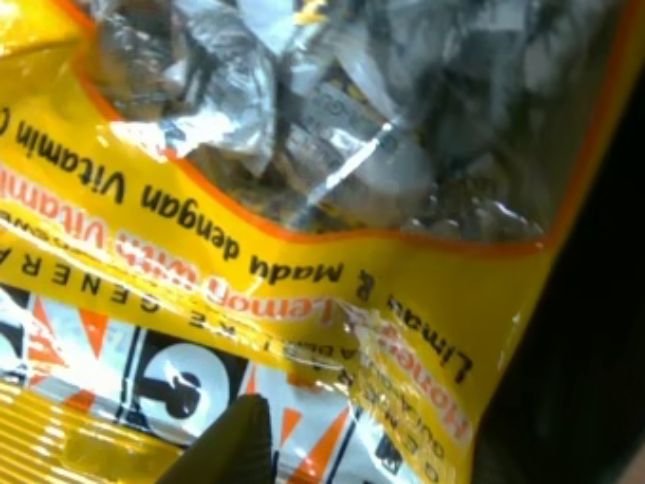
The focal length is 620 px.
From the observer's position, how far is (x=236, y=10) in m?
0.077

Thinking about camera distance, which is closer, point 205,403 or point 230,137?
point 230,137

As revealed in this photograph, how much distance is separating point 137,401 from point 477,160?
0.069m

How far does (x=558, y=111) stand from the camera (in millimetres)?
78

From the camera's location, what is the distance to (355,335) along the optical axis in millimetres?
90

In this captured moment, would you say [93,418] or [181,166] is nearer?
[181,166]

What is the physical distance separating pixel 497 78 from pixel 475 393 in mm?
43

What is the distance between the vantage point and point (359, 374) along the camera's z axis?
0.311 ft

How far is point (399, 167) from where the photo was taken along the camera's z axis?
0.080 meters

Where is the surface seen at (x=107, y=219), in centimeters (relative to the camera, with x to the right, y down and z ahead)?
(-2.9, -0.3, 8.6)

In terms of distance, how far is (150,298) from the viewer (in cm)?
9.6

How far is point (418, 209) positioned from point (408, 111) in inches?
0.52

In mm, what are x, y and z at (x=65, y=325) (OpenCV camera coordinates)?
(-41, 13, 103)

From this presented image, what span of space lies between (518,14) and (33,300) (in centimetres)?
8.4

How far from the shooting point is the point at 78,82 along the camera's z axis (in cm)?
8.4

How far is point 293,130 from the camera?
8.1 cm

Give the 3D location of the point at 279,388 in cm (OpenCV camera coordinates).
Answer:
(-0.7, 2.4, 10.4)

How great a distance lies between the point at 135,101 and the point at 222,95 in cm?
1.2

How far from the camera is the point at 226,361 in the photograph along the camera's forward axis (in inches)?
4.07

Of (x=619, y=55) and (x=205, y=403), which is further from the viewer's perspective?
(x=205, y=403)

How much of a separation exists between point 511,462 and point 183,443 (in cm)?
5.9
